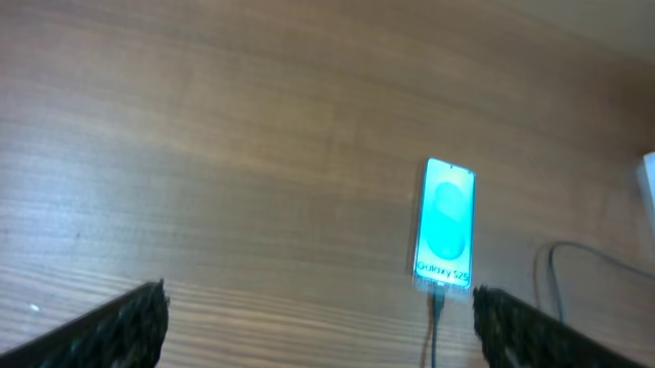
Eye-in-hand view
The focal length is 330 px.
Q1. How far is the phone displaced sideways from the gripper fingers in mm? Leave out the unit. Count right as positive.
A1. 136

Q2. how much further forward from the jaw tips to the phone
(Unit: mm) Leave out the unit.
A2. 254

